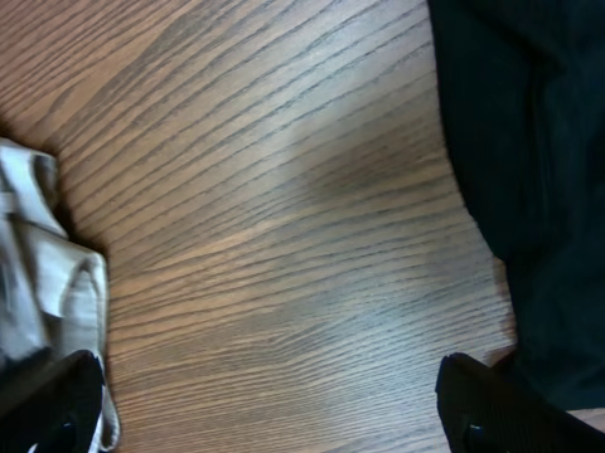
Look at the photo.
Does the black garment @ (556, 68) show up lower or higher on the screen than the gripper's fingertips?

higher

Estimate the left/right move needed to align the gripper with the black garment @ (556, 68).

10.9 centimetres right

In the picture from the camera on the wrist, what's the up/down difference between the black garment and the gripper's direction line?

6.1 centimetres up

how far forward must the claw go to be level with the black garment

9.5 centimetres

